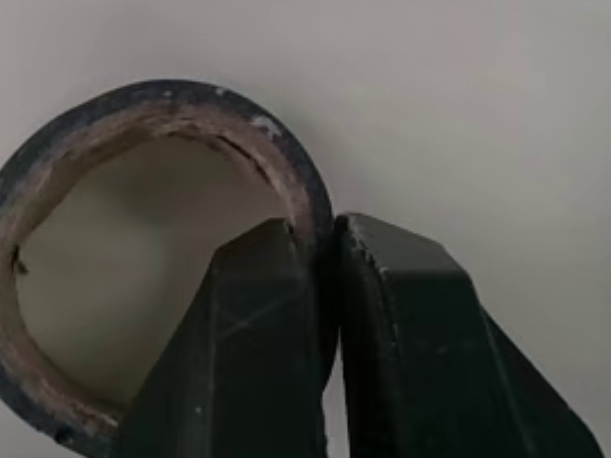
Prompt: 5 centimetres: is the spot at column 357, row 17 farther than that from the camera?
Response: Yes.

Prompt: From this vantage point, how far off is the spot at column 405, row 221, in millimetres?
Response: 108 millimetres.

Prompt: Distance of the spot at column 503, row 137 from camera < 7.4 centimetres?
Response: No.

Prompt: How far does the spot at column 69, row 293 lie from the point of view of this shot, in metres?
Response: 0.100 metres.

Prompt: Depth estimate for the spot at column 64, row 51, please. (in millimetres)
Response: 102 millimetres.

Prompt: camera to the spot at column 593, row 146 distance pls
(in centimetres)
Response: 11.4 centimetres.

